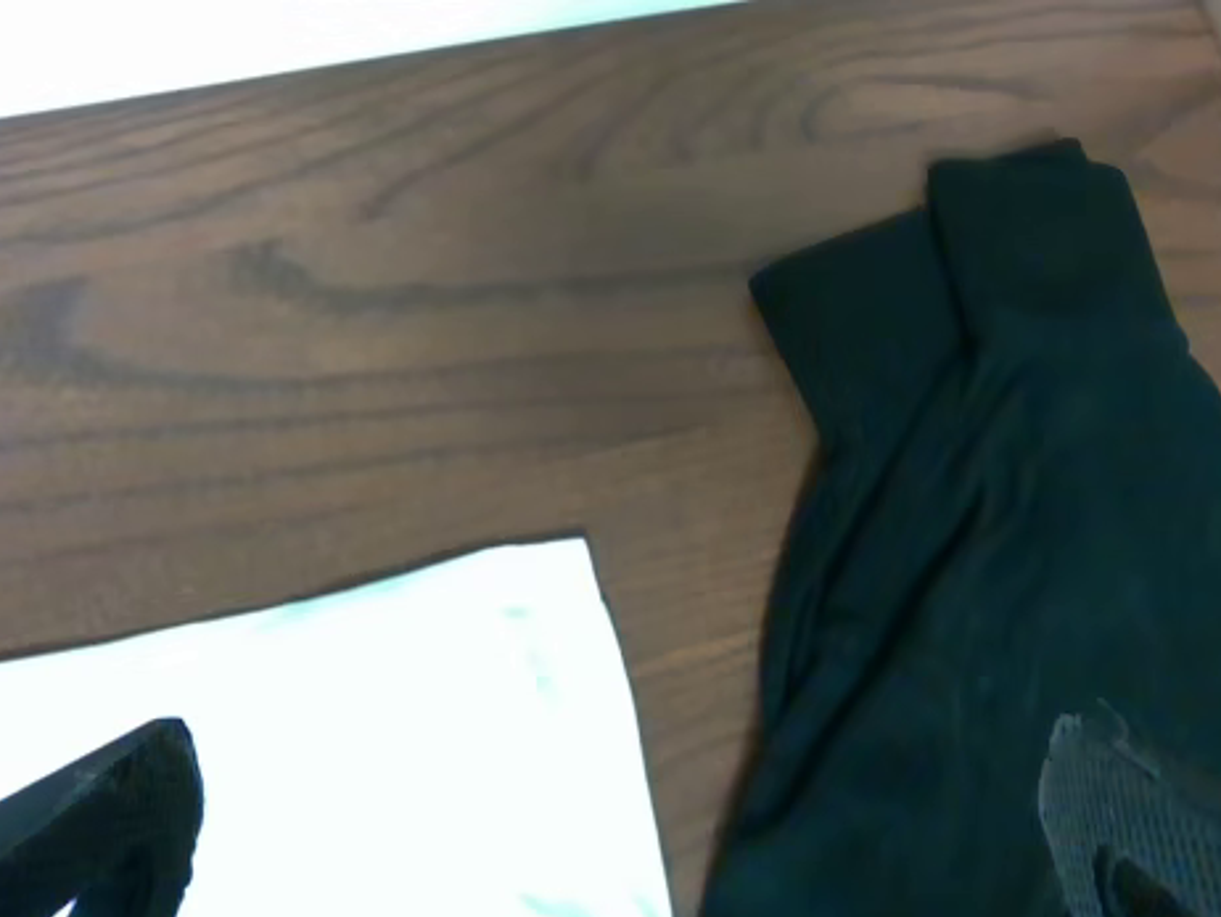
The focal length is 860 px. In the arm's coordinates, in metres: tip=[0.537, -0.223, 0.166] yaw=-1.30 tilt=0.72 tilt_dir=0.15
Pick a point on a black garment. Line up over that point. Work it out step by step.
Black garment: at (1045, 532)
Spot straight below the gripper: (559, 745)
Error right in the image: about 0.162 m
Error up in the image: about 0.068 m
Image right, in the arm's axes = (cos(yaw), sin(yaw)) = (cos(-1.30), sin(-1.30)) = (0.267, -0.964)
Image up, in the arm's axes = (-sin(yaw), cos(yaw)) = (0.964, 0.267)
Move = error right * image right + error up * image up = 0.162 * (0.267, -0.964) + 0.068 * (0.964, 0.267) = (0.109, -0.138) m
Target = tip + move = (0.537, -0.223) + (0.109, -0.138) = (0.646, -0.361) m
Distance to move = sqrt(0.109^2 + (-0.138)^2) = 0.176 m
Lined up already (within 0.02 m)? 0.176 >= 0.02, so no
